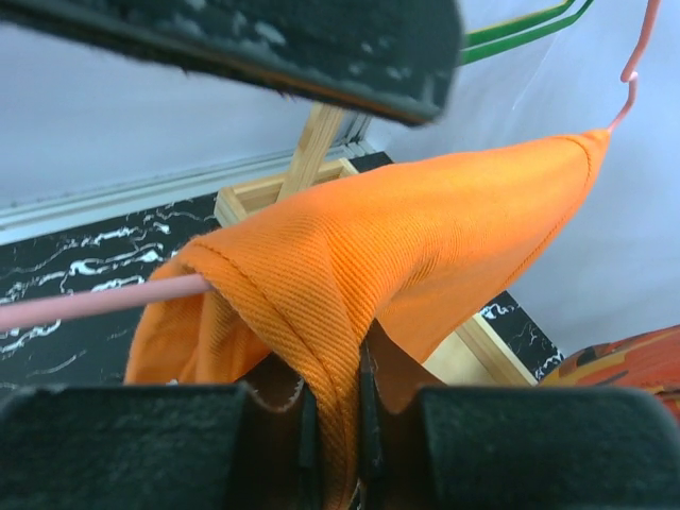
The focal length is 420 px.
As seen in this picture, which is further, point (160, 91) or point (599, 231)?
point (599, 231)

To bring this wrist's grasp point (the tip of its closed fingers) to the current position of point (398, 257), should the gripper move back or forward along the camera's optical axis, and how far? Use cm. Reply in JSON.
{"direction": "back", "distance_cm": 3.0}

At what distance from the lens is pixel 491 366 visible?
0.601 metres

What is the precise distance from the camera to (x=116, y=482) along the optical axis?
0.097ft

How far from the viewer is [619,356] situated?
38.7 centimetres

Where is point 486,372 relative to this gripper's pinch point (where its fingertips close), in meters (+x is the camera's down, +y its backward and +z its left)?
(0.145, -0.455, -0.208)

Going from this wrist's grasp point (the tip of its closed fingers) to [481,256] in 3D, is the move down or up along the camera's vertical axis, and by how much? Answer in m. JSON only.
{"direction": "up", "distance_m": 0.020}

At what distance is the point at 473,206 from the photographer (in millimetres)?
154

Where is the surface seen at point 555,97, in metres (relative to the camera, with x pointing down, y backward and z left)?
(-0.228, -0.579, -0.296)

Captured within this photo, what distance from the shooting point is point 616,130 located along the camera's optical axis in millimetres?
538

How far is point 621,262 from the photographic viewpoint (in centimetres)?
58.9

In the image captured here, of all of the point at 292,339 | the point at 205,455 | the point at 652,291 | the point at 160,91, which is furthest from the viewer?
the point at 652,291

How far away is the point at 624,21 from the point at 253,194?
512 mm

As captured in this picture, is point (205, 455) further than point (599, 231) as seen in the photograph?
No

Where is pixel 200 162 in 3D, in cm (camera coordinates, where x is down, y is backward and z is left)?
(-15.8, -67.0, 23.3)

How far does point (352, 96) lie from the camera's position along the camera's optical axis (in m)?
0.040

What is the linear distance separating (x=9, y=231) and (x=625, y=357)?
65.6 cm

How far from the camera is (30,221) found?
0.486 meters

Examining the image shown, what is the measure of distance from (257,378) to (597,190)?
2.082 ft

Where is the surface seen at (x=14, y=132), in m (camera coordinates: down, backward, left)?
(-0.142, -0.460, 0.369)

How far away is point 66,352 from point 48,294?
0.234ft

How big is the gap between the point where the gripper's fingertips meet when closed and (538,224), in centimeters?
10.0

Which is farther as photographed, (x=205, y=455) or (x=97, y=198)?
(x=97, y=198)

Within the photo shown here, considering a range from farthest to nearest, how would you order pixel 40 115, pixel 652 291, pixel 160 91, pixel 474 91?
1. pixel 474 91
2. pixel 652 291
3. pixel 160 91
4. pixel 40 115

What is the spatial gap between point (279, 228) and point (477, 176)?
96 millimetres

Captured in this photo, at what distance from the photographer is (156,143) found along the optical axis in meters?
0.591

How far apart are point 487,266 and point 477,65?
23.09 inches
